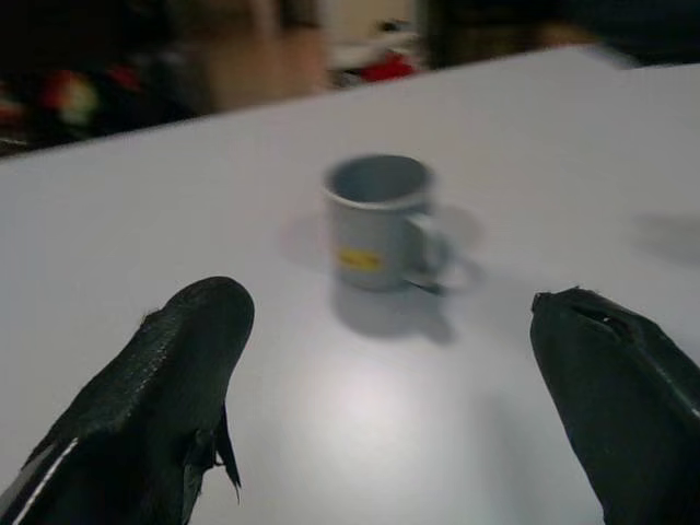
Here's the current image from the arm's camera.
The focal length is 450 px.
Operator: How far away does pixel column 333, row 421 sit from the point where this was shot? Tell me briefly.
Robot: Estimated at 264 mm.
Operator: Please tell me the depth of pixel column 349, row 282 as seen from the camera. Tell me briefly.
Robot: Depth: 340 mm.
Operator: Kindly provide the distance between pixel column 399, row 294 and pixel column 404, row 317. Tell me briefly.
Robot: Somewhere around 21 mm.
Operator: What's the camera depth reading for pixel column 404, row 317? Tell me briefly.
Robot: Estimated at 319 mm.
Operator: does pixel column 347, row 334 exceed 220 mm in distance from the camera
(yes/no)
Robot: Yes
Operator: How far into the scene is pixel column 385, row 370, counting from the camera? Tell me briefly.
Robot: Around 289 mm.
Operator: Depth order question: does pixel column 399, row 294 come after pixel column 292, row 230 going away from the camera? (yes/no)
Robot: No
